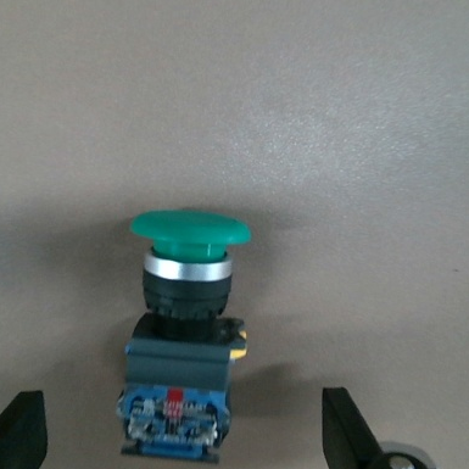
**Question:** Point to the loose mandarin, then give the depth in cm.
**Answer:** Not visible

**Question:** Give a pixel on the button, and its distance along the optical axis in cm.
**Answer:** (x=185, y=322), 15 cm

